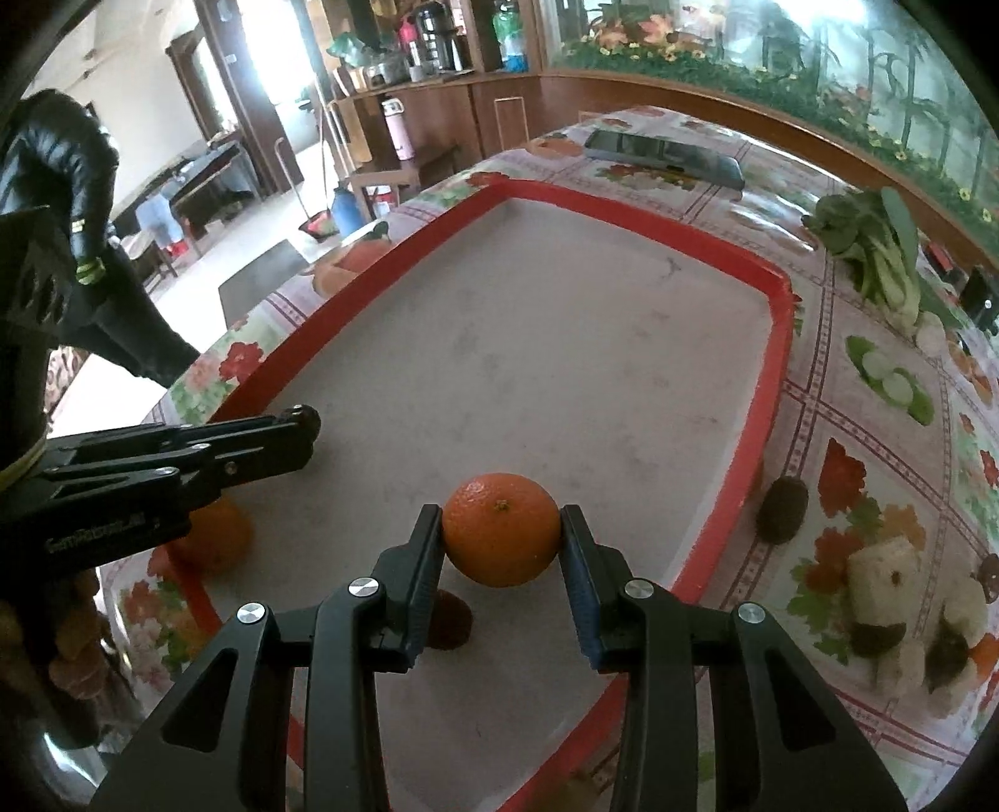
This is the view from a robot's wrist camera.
**Question:** Stitching this image onto the right end of a panorama, would the red-rimmed tray located at column 778, row 325 sit nearer the stitch line than the far edge?
**Answer:** No.

**Question:** In a top-bottom mirrored copy of this photo, which side shows the red-rimmed tray located at column 778, row 325, left or right?
**Answer:** Right.

